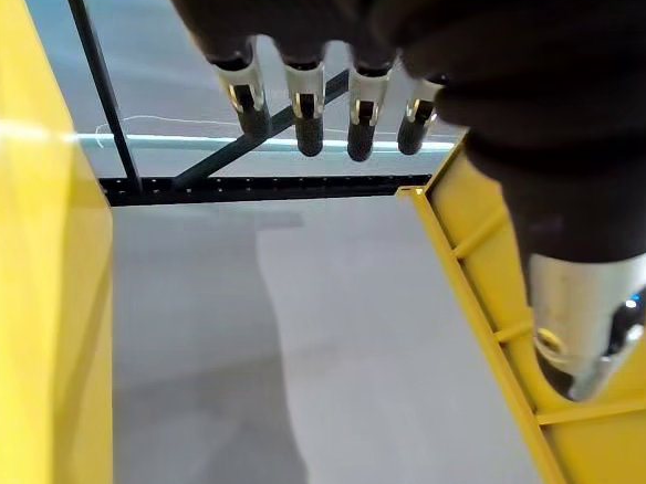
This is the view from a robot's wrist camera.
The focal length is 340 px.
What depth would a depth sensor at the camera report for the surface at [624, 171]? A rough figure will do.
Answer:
6 centimetres.
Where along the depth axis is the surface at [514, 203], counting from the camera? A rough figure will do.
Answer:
8 centimetres.
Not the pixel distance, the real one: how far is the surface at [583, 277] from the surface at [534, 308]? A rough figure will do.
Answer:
2 centimetres.
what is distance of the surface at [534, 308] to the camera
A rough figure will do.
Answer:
9 centimetres.
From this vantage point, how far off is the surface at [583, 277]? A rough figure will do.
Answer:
8 centimetres.
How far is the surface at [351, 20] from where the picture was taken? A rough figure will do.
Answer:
8 centimetres.
